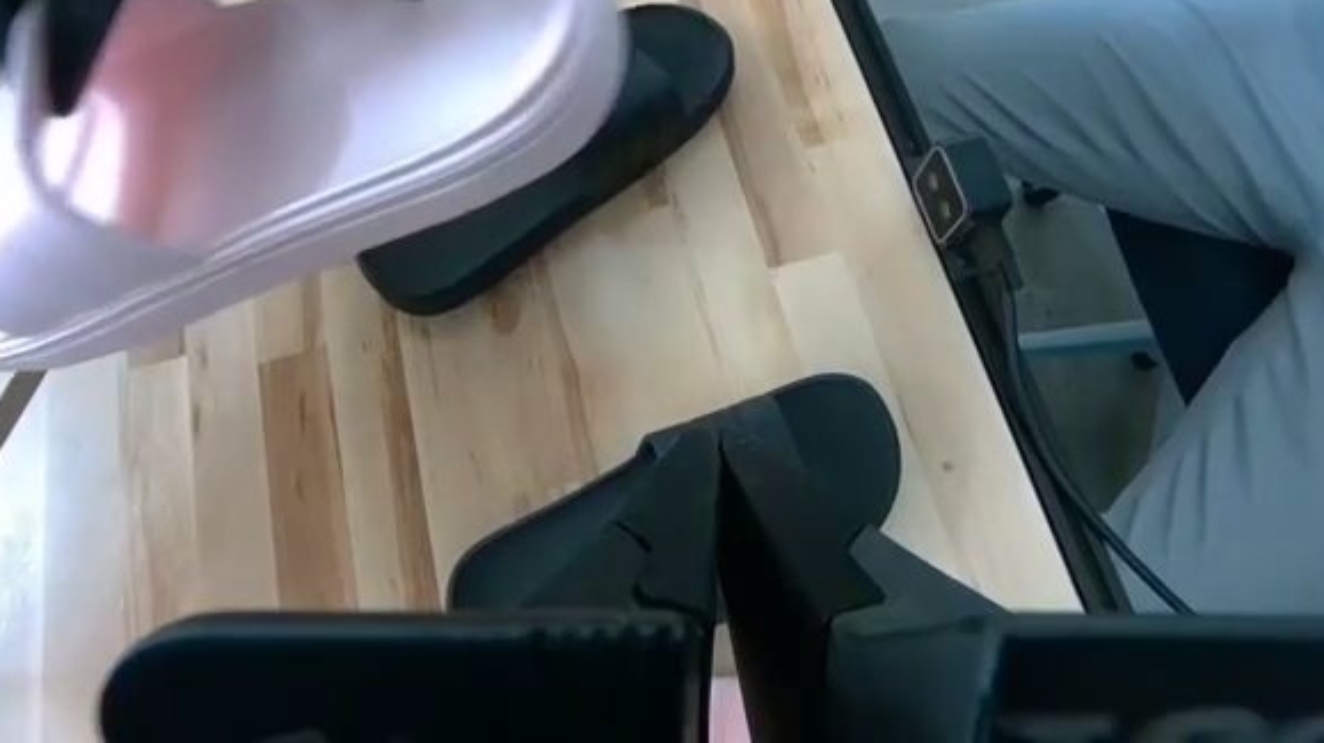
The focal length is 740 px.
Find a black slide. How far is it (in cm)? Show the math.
Position in the image: (442, 264)
Edge pixels: (402, 309), (714, 23)
Span in pixels = √((714 − 402)² + (309 − 23)²) = 423 px
Actual span ≈ 25.4 cm
Distance from the camera = focal length × actual span / span in pixels = 740 × 25.4 / 423 = 44.4 cm
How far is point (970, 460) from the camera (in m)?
0.392
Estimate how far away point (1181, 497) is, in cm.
47.7
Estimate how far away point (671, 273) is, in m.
0.439
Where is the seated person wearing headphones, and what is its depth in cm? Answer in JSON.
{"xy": [1181, 101], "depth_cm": 59.6}
